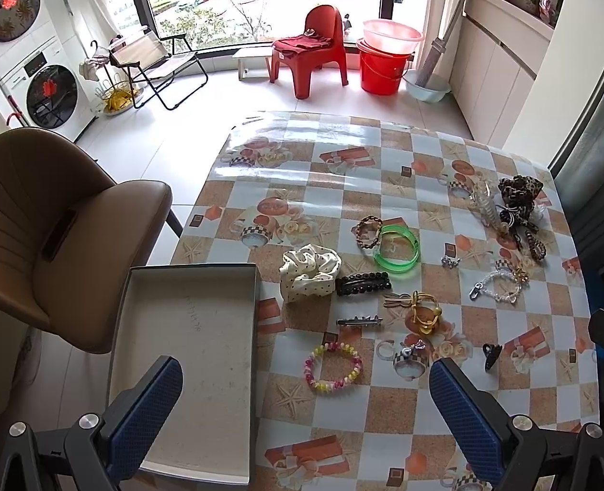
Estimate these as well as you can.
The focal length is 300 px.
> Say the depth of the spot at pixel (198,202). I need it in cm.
51.1
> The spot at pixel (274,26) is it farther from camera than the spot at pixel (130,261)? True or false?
True
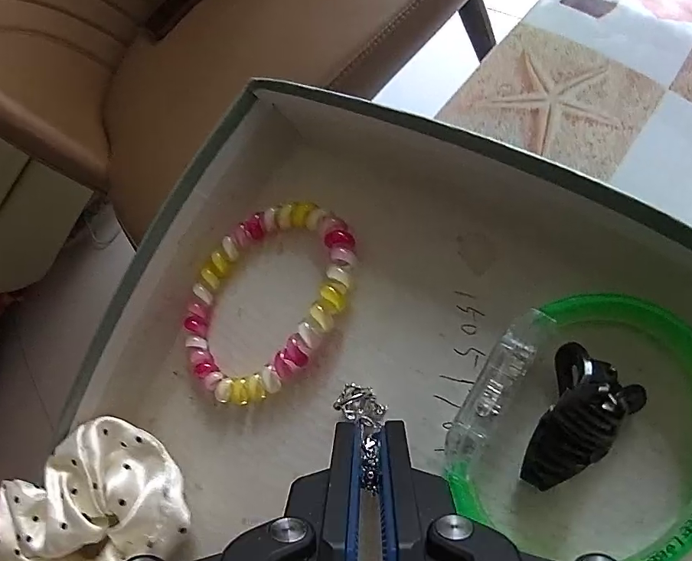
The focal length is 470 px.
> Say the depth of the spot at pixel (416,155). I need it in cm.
13.0
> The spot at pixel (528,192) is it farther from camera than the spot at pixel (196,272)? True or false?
False
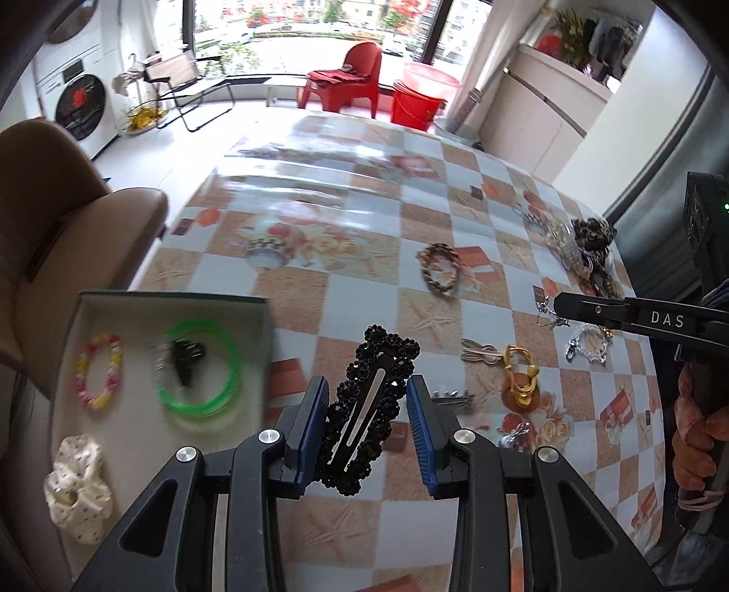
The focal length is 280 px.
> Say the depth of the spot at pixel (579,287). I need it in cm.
33.4
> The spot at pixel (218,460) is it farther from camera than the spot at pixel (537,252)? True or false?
False
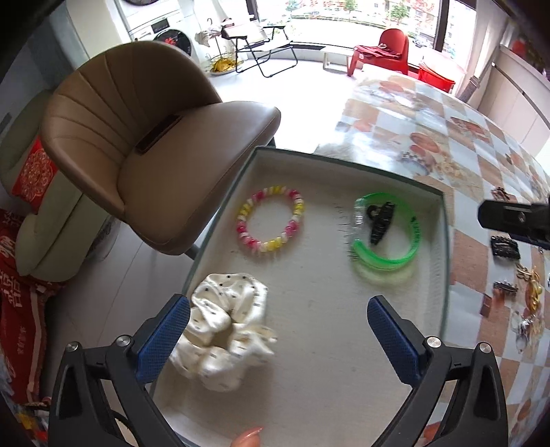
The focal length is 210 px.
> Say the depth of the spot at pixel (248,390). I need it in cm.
14.2
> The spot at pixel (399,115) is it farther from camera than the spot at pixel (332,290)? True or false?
True
